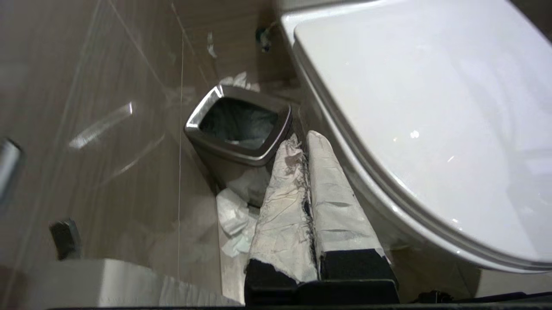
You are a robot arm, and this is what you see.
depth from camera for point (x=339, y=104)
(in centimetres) Roughly 39.6 cm.
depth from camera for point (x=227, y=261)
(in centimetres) Roughly 68.4 cm.
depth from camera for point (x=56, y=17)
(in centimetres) Roughly 31.5 cm.
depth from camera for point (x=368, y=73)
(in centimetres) Roughly 41.8 cm.
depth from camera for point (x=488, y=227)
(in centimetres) Roughly 30.2 cm.
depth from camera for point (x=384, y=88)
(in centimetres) Roughly 40.4 cm.
